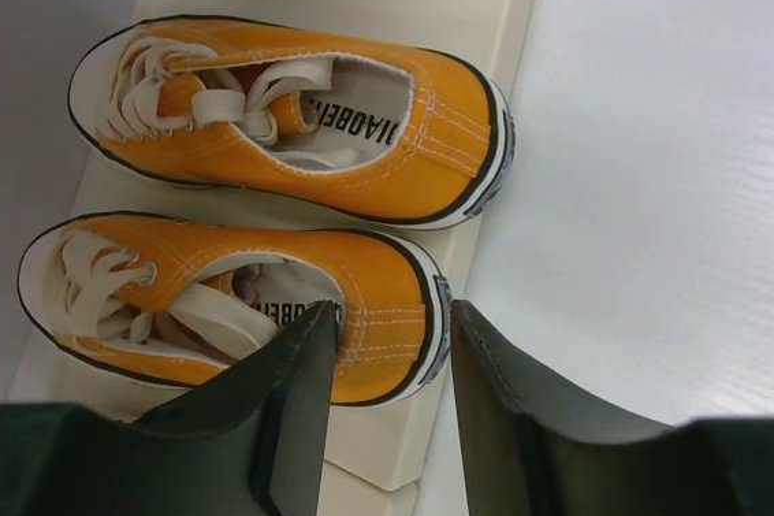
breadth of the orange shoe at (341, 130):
2.4in.
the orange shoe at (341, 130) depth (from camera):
8.7in.
